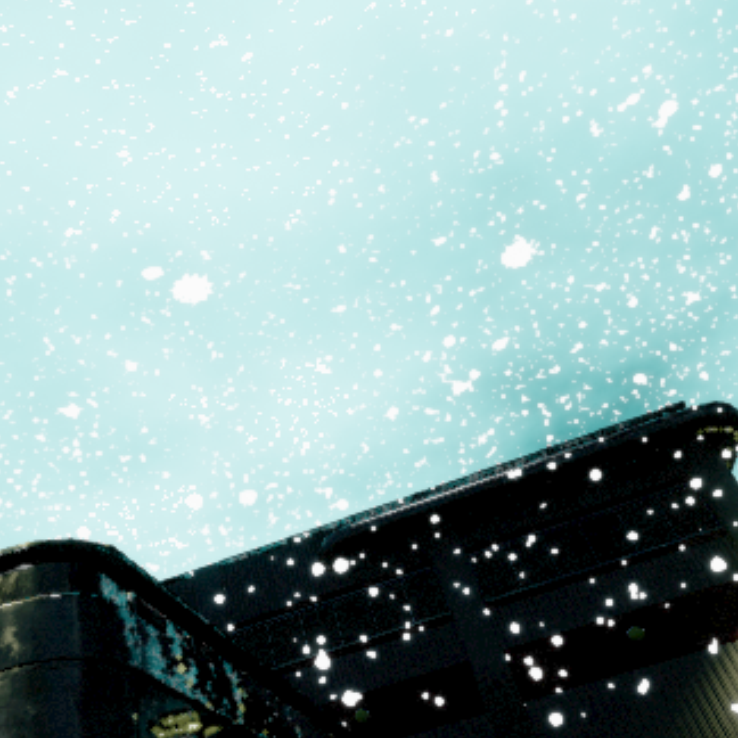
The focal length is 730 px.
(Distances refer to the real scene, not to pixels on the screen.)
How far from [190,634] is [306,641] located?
2253 centimetres

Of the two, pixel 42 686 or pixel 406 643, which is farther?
pixel 406 643

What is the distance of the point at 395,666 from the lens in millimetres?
21530

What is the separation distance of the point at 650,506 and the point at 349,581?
9412 millimetres

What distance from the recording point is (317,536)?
24610 millimetres

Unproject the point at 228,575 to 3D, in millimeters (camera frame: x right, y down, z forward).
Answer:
(-4967, 7340, 24444)

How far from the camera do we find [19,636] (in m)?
1.14

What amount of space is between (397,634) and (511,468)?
6225 mm

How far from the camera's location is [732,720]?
19.2 meters

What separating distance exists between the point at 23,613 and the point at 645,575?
75.0 feet

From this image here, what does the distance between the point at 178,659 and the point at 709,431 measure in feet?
78.0

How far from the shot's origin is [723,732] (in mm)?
19040

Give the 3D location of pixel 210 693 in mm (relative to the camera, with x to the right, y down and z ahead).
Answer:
(-358, 734, 1547)

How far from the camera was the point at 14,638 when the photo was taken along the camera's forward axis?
3.74 feet

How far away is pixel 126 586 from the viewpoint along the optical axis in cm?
144

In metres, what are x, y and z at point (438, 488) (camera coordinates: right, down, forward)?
(2.13, 4.18, 24.48)

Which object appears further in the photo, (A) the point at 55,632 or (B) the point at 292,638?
(B) the point at 292,638

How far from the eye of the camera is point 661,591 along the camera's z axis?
70.0 feet

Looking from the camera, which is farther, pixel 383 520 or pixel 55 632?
pixel 383 520

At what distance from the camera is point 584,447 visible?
23.0 meters

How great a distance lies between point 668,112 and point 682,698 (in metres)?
17.7
